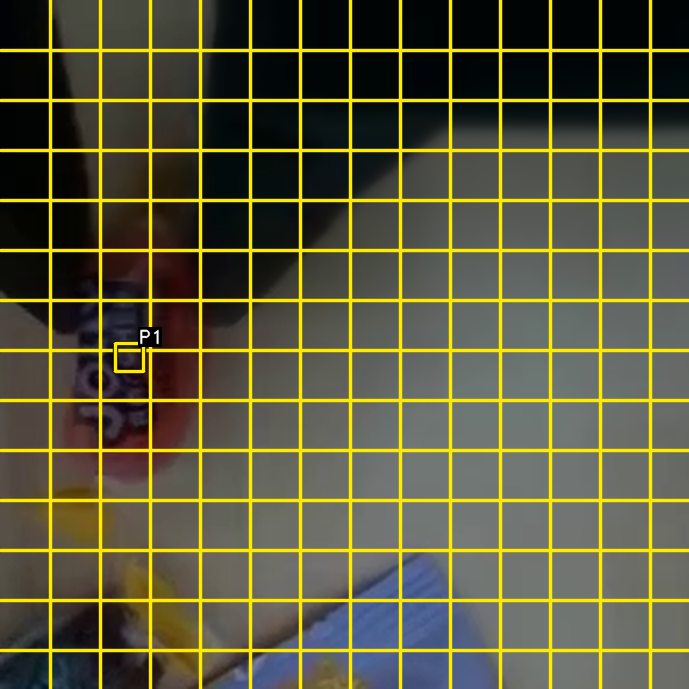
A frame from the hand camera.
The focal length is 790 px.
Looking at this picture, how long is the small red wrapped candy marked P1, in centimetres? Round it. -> 3 centimetres
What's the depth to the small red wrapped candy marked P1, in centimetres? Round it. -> 9 centimetres
